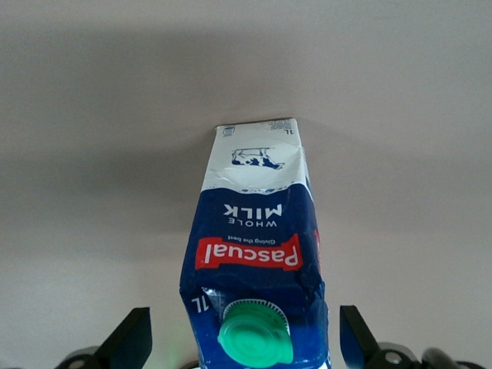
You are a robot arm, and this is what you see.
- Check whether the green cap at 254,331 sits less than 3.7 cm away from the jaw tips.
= yes
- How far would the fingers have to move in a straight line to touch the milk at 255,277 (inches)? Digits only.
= 1.1
